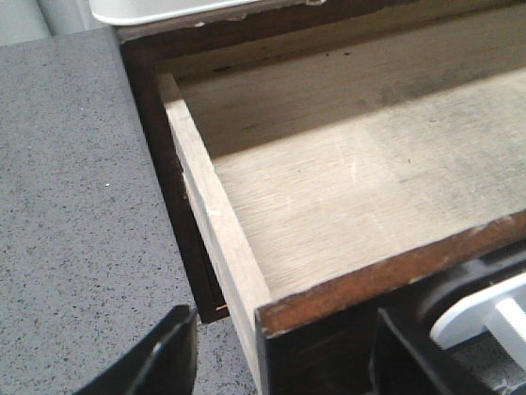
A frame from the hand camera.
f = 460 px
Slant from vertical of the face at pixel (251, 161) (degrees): 79
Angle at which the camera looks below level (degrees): 45
